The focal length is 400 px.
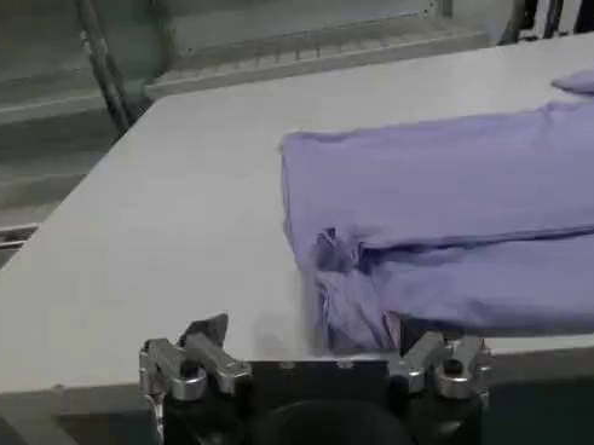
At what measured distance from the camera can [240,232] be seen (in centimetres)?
33.5

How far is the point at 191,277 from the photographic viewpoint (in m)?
0.29

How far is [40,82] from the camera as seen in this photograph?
4.316ft

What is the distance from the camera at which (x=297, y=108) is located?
0.57 m

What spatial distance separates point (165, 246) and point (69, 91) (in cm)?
107.9

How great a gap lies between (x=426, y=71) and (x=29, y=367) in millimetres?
618

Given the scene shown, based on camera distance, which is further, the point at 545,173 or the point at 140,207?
the point at 140,207

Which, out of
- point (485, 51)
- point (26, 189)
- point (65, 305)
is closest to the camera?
point (65, 305)

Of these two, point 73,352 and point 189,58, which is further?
point 189,58

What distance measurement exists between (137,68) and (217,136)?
0.71m

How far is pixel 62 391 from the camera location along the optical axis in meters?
0.23

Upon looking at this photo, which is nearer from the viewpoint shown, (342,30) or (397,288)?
(397,288)

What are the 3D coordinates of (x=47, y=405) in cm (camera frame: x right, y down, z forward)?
(-15.3, 11.3, 23.7)

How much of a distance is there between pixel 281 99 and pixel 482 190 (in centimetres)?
36.2

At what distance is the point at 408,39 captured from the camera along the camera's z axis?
1.10 m

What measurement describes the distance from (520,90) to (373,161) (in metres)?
0.25

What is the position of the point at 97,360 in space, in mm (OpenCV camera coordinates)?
(-124, 86, 241)

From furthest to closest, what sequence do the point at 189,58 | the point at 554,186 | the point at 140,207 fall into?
the point at 189,58
the point at 140,207
the point at 554,186

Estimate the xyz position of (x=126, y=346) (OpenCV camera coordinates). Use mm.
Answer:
(-108, 79, 248)

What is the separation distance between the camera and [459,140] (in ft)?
1.35

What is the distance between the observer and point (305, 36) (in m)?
1.29

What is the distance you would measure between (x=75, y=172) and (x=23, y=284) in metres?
1.46

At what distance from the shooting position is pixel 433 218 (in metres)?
0.31
